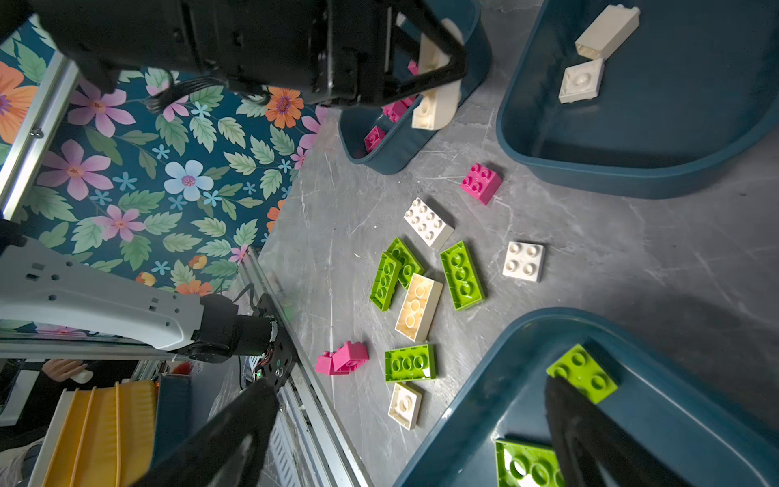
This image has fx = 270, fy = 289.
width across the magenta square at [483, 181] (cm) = 3.4
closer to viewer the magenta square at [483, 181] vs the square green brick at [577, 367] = square green brick
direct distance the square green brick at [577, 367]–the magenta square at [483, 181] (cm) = 17.9
